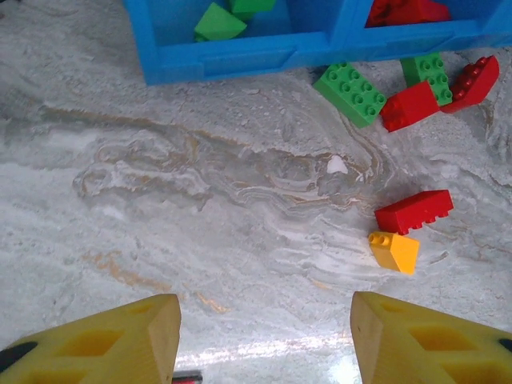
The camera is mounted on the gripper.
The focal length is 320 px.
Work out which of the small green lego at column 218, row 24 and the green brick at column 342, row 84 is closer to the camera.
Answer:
The small green lego.
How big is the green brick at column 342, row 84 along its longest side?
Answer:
6.1 cm end to end.
